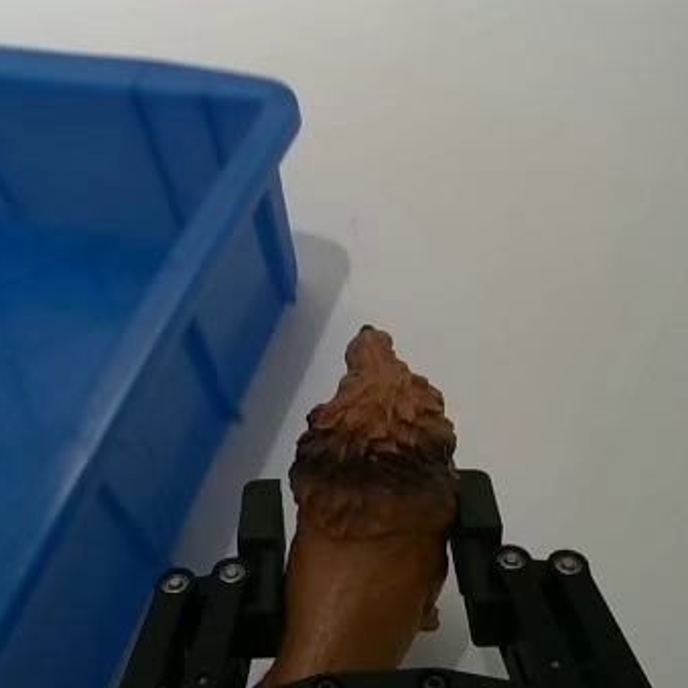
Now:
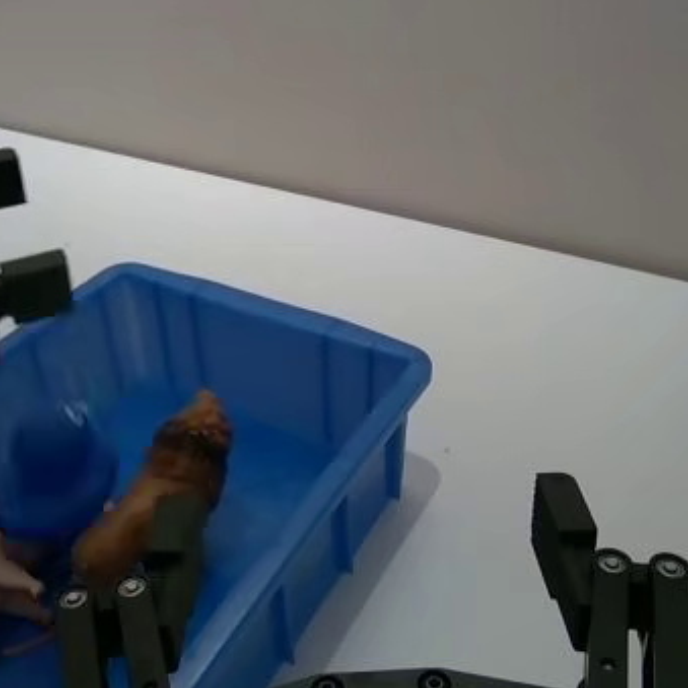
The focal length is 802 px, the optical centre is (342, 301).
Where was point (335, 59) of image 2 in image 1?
out of view
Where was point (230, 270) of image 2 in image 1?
[39, 35]
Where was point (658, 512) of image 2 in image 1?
[645, 250]
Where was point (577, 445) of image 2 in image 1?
[527, 180]
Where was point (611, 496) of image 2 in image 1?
[581, 240]
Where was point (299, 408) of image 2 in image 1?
[137, 203]
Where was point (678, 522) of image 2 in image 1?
[674, 258]
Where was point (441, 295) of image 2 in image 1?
[323, 15]
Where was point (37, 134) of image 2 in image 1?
out of view
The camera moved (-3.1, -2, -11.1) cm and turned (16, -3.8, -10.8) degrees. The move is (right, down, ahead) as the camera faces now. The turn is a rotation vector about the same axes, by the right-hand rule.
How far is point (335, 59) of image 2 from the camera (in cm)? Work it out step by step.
Match in image 1: out of view, so can't triangulate
Depth by eye ~ 55.9 cm
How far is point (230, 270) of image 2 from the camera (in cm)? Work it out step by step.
Match in image 1: (39, 35)
Lens distortion: small
With the camera's turn undone = (39, 35) rotated by (-16, 3.8, 10.8) degrees = (144, 227)
Parallax in x = 144 - 230 = -86 px
Pixels from centre = 144 - 342 = -198 px
Depth = (focal length * move right - pixels from centre * move ahead) / parallax = (802 * (-3.1) - (-198) * (-11.1)) / (-86) = (-2486.2 - 2197.8) / (-86) = -4684 / (-86) = 54.5 cm
